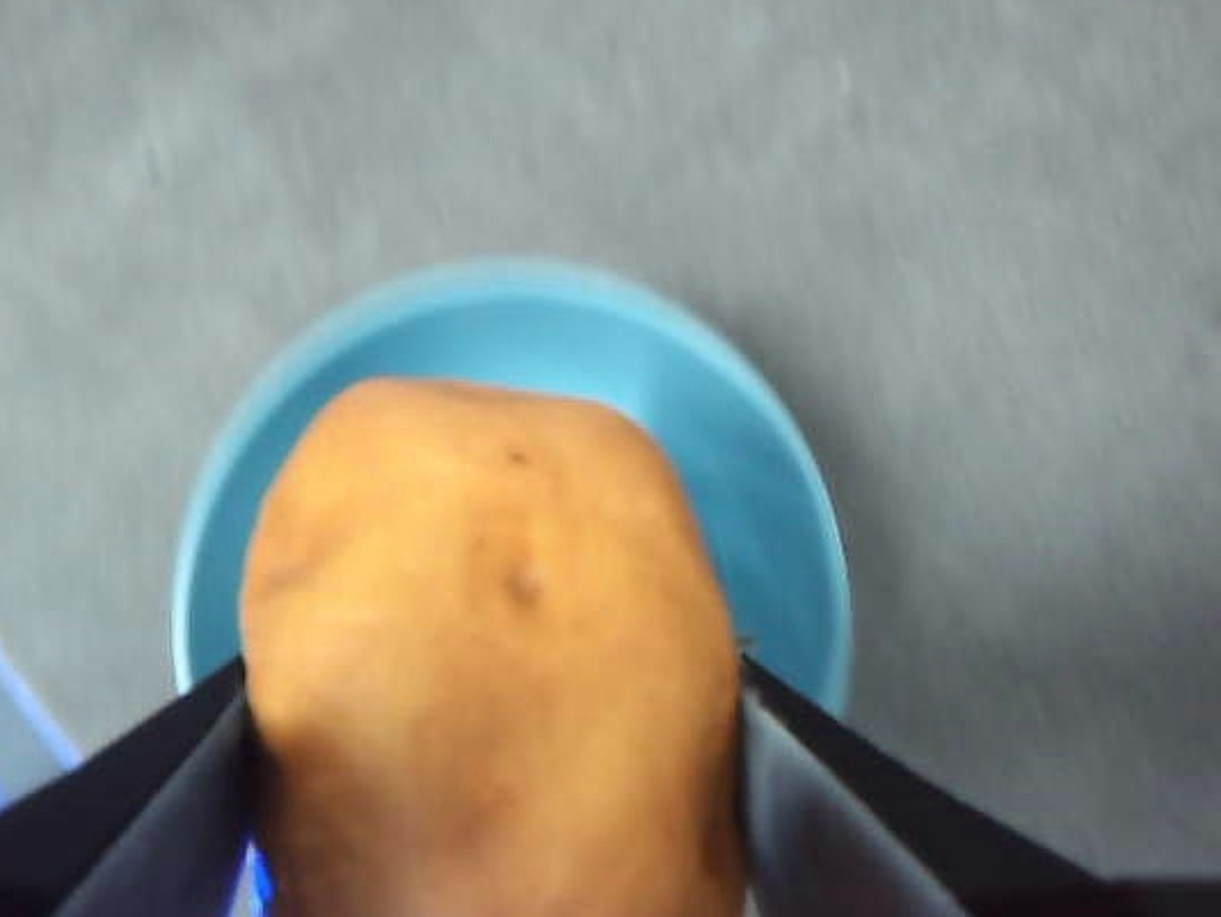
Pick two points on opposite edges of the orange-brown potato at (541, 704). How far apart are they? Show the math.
True size ≈ 5.2 cm
Edge pixels: (258, 713), (735, 698)
Size in the image = sqrt((735 - 258)^2 + (713 - 698)^2) = 477 px
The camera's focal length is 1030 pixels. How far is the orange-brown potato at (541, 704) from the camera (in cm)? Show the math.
Depth = focal length * true size / size in the image = 1030 * 5.2 / 477 = 11.2 cm
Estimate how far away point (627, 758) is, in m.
0.102
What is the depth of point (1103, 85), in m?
0.244
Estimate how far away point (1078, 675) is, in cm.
21.6
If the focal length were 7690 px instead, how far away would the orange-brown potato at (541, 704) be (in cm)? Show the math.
Depth = focal length * true size / size in the image = 7690 * 5.2 / 477 = 83.8 cm
